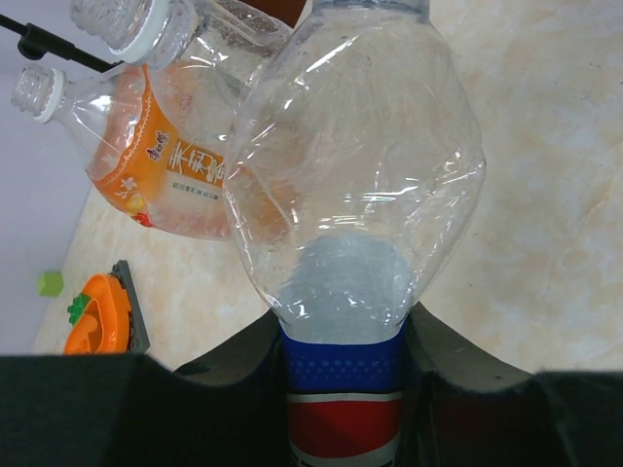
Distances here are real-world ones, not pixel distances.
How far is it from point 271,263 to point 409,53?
0.182ft

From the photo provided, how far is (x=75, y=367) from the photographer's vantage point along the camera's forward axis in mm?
35

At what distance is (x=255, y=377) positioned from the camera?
0.232ft

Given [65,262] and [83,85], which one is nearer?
[83,85]

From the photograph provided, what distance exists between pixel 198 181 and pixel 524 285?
21.9 cm

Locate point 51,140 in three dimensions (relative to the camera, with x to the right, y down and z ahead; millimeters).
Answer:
(-360, -129, 614)

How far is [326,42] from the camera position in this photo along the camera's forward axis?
9.1 cm

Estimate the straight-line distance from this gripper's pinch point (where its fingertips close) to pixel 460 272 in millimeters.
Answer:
129

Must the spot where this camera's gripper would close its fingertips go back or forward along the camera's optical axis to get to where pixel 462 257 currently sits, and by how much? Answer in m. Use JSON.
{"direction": "forward", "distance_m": 0.103}

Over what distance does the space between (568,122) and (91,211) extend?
629 mm

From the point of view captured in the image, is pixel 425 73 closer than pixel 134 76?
Yes

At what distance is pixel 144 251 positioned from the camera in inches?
20.41

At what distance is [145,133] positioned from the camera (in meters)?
0.256

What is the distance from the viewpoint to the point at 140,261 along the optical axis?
1.700 ft

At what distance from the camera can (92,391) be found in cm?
3.3

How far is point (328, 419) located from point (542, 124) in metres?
0.222

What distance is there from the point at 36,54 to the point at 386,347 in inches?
20.10

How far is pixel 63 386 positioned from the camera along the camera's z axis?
0.034 m

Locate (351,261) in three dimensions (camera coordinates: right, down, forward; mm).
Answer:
(9, 6, 88)

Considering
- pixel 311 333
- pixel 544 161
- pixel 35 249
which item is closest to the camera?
pixel 311 333

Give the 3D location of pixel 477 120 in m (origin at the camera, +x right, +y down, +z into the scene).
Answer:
(0.107, -0.073, 0.262)

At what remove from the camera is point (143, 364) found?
35 mm

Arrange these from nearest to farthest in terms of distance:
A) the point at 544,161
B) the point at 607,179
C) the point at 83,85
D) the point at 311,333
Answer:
1. the point at 311,333
2. the point at 607,179
3. the point at 544,161
4. the point at 83,85

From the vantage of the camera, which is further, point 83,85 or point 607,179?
point 83,85

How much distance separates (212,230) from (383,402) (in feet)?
0.807

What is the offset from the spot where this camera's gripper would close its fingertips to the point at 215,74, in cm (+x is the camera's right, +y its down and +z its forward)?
(-4.8, -7.7, 0.8)

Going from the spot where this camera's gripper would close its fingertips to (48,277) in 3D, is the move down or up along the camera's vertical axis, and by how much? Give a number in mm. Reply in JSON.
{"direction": "down", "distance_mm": 47}
